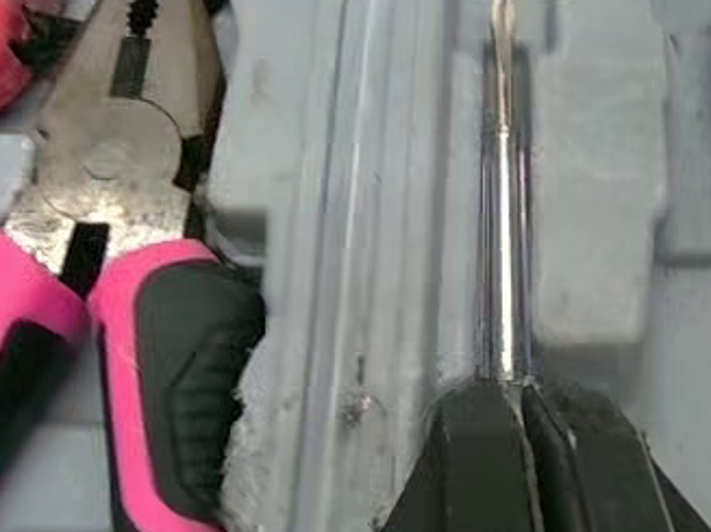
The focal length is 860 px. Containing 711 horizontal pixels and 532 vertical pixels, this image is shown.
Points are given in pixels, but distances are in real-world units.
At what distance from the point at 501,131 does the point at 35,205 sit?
0.07 metres

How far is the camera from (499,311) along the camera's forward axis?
0.11 meters

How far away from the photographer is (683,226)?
0.12 m

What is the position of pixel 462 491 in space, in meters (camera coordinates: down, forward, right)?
(0.018, 0.067, 0.009)

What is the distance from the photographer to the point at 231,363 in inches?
4.54

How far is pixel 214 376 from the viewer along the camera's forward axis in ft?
0.37

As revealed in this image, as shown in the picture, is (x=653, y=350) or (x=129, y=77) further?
(x=129, y=77)

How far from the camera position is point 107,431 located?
115 millimetres

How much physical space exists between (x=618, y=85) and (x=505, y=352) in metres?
0.05

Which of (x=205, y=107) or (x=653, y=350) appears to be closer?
(x=653, y=350)

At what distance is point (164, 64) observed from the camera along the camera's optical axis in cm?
14.1

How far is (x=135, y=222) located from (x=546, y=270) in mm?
60

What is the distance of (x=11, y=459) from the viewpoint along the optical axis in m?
0.12

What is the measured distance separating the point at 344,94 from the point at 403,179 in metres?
0.02

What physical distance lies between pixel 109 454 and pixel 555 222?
68 millimetres

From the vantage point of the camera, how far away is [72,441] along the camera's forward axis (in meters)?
0.12

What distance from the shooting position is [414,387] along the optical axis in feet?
0.36

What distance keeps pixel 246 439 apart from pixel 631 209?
0.06 meters

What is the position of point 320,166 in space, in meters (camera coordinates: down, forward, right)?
(-0.015, 0.129, -0.005)

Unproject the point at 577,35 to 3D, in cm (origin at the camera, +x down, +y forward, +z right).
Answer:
(-3.6, 13.3, 3.5)
